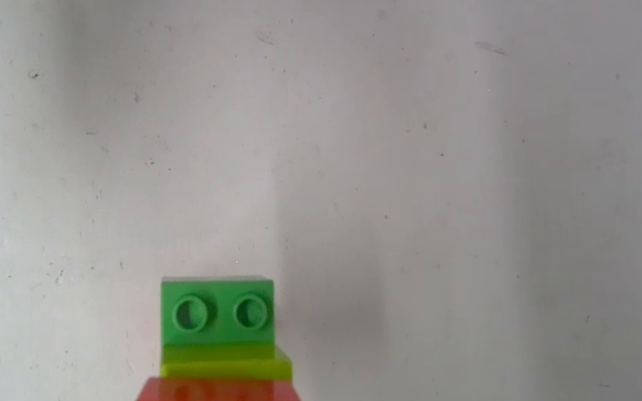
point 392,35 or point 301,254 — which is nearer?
point 301,254

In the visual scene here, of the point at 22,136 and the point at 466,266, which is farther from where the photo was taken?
the point at 466,266

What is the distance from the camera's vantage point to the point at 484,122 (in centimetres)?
27.3

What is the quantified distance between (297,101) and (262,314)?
0.458ft

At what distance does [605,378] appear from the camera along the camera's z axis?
28.5 centimetres

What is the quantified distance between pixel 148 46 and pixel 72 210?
0.268ft

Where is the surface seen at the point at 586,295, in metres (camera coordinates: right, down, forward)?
(0.134, 0.047, 0.285)

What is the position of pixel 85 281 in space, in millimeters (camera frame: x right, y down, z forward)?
(-109, 35, 201)

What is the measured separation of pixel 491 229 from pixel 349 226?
0.248 ft

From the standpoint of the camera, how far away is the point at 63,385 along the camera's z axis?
0.194 meters

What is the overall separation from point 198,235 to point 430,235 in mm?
117

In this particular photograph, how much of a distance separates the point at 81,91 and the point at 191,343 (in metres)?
0.145

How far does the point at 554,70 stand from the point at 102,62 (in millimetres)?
235

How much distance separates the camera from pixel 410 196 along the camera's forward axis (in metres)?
0.256

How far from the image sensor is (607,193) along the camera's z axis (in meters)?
0.293

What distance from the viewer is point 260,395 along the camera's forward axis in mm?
85

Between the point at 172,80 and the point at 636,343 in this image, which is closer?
the point at 172,80

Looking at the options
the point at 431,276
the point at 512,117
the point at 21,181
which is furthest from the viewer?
the point at 512,117

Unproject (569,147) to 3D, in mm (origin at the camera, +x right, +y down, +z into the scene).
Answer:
(126, -25, 288)

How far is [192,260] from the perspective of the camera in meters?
0.218

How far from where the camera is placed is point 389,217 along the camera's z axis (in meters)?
0.252

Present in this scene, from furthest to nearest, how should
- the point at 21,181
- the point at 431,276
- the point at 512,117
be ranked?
the point at 512,117 > the point at 431,276 > the point at 21,181

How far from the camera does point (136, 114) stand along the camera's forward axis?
0.214 m
